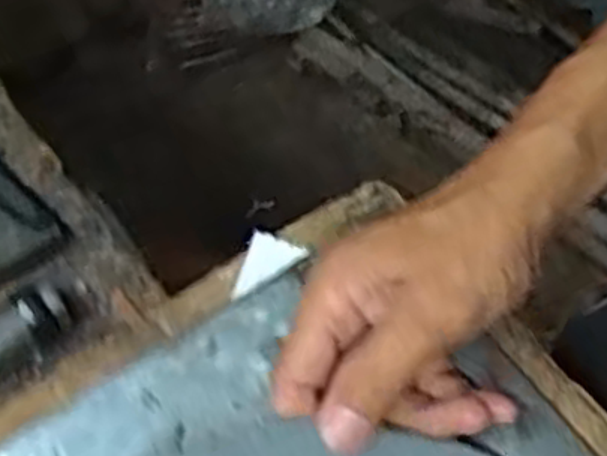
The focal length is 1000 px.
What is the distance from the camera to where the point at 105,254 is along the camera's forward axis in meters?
0.493

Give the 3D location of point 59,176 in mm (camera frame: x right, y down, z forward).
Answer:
(-126, -27, 521)

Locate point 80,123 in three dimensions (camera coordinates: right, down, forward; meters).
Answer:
(-0.365, -0.171, 1.636)

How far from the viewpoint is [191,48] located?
1697 millimetres

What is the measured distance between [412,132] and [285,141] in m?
0.215

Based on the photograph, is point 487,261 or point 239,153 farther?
point 239,153

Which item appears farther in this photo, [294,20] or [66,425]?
[294,20]

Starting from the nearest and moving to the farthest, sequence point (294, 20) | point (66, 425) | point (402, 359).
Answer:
point (402, 359) → point (66, 425) → point (294, 20)

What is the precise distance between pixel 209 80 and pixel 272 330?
131.4cm

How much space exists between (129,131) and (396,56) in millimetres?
479

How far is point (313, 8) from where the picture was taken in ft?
5.276

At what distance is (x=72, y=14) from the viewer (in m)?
1.674

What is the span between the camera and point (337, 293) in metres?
0.376

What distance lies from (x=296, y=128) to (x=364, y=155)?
0.125 m

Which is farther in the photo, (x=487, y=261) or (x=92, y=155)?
(x=92, y=155)

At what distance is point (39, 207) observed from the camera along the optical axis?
50.3cm

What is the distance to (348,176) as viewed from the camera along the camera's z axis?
1.664 metres

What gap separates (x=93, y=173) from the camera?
161.6cm

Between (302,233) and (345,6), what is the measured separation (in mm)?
1316

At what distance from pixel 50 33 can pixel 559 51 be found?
2.839 feet

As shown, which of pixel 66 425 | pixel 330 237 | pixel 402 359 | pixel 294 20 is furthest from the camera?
pixel 294 20

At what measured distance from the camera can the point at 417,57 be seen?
1.728m

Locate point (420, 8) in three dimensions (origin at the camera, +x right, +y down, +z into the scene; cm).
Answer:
(21.1, -39.5, 176.8)
